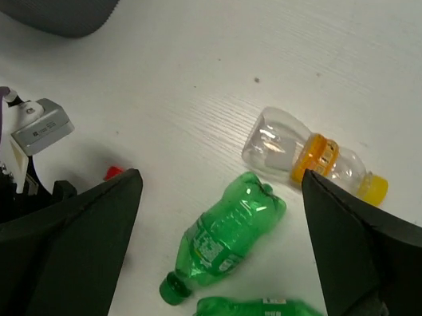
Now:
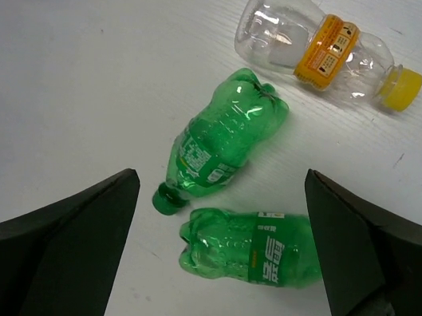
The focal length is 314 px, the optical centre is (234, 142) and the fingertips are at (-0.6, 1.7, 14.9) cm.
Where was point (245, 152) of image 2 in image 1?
[251, 243]
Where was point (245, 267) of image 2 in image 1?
out of view
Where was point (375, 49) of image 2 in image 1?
[351, 160]
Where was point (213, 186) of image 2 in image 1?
[221, 275]
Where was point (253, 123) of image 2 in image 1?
[259, 218]
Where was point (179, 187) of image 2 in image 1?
[187, 277]
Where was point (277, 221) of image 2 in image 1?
[280, 307]
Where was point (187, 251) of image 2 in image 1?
out of view
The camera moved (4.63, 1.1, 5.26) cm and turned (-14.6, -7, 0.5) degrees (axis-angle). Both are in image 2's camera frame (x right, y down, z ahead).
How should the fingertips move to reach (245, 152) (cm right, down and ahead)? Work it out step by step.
In image 1: (251, 243)
Lens distortion: small
With the camera's turn undone = (251, 243) rotated by (14.6, 7, -0.5) degrees = (289, 160)
Disparity in x = 289 - 245 = 44 px
Pixels from centre = 289 - 234 = 55 px
Depth = (focal length * move right - pixels from centre * move ahead) / disparity = (314 * 4.63 - 55 * 5.26) / 44 = (1453.82 - 289.3) / 44 = 1164.52 / 44 = 26.5 cm
Right of the camera = (x - centre x) * depth / focal length = (245 - 234) * 26.5 / 314 = 0.9 cm
Down from the camera = (y - centre y) * depth / focal length = (152 - 142) * 26.5 / 314 = 0.8 cm
Offset = (right, down, depth) - fingertips = (0.9, 0.8, 26.5) - (-0.6, 1.7, 14.9) = (1.5, -0.9, 11.6) cm
Between the fingers? no
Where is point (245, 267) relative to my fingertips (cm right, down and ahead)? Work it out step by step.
In image 1: out of view, so can't triangulate
Depth ~ 25.2 cm
Right of the camera ~ 0.9 cm
Down from the camera ~ 10.2 cm
Offset = (right, down, depth) - fingertips = (0.9, 10.2, 25.2) - (-0.6, 1.7, 14.9) = (1.5, 8.5, 10.3) cm
Between the fingers? no
